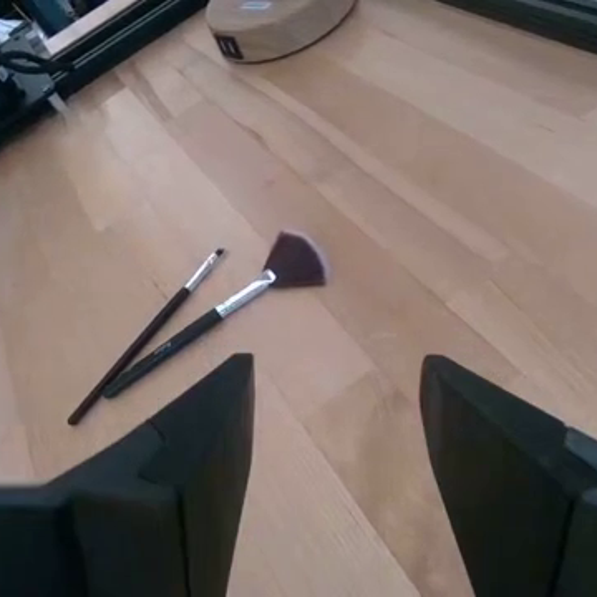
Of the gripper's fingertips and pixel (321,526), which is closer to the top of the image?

the gripper's fingertips

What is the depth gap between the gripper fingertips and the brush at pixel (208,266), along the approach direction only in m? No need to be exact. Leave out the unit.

0.24

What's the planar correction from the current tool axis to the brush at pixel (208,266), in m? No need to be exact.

left 0.06 / down 0.05

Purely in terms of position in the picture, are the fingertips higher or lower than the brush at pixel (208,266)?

lower

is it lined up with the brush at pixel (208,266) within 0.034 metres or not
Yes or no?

no

